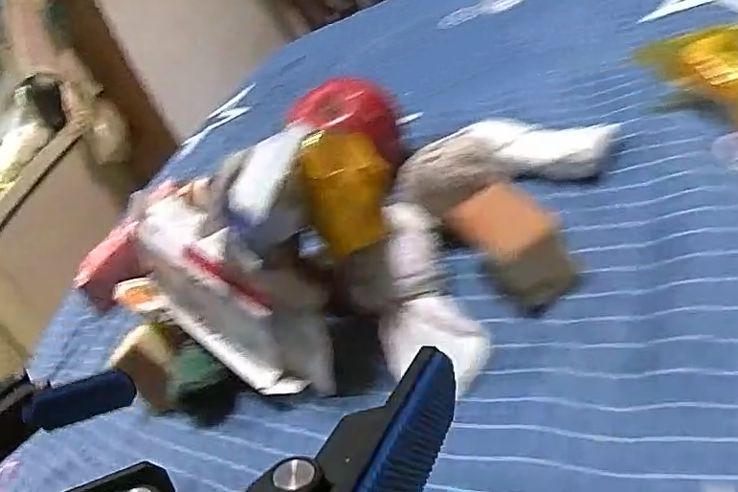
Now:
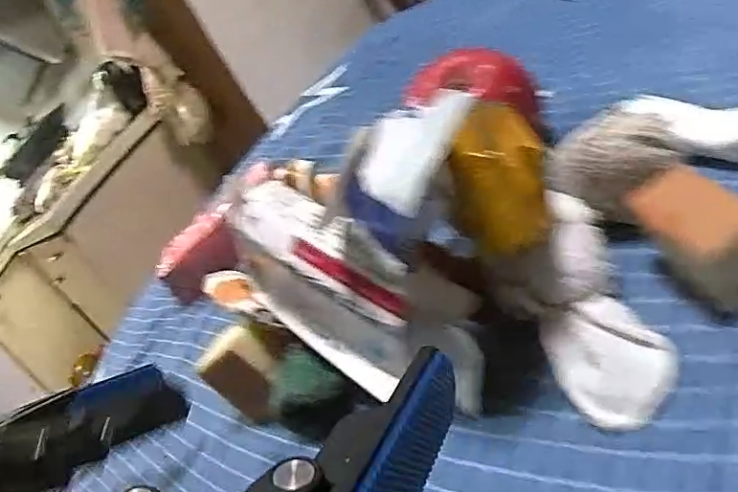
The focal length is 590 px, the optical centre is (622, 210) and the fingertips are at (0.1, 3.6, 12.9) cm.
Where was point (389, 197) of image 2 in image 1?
[248, 211]
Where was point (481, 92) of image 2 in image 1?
[345, 117]
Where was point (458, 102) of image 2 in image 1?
[297, 133]
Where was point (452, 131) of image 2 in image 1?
[300, 155]
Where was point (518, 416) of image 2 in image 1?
[360, 396]
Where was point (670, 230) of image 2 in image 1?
[486, 237]
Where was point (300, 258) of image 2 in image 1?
[189, 264]
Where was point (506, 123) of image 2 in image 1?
[348, 148]
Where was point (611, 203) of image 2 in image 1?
[444, 214]
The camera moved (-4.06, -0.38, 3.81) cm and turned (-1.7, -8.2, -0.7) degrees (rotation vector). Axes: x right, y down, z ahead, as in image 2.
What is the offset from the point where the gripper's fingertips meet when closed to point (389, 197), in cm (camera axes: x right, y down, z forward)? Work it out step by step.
In image 1: (248, 211)
Lens distortion: too large to triangulate
Depth by eye ≈ 16.9 cm
Right of the camera ≈ -7.1 cm
Down from the camera ≈ -0.4 cm
Offset = (right, down, depth) − fingertips = (-7.1, -0.4, 16.9) − (0.1, 3.6, 12.9) = (-7.2, -4.0, 4.0) cm
Between the fingers? no
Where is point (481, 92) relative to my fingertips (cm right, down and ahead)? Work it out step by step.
In image 1: (345, 117)
Lens distortion: too large to triangulate
Depth by eye ≈ 29.7 cm
Right of the camera ≈ -7.3 cm
Down from the camera ≈ -6.2 cm
Offset = (right, down, depth) − fingertips = (-7.3, -6.2, 29.7) − (0.1, 3.6, 12.9) = (-7.4, -9.8, 16.8) cm
Between the fingers? no
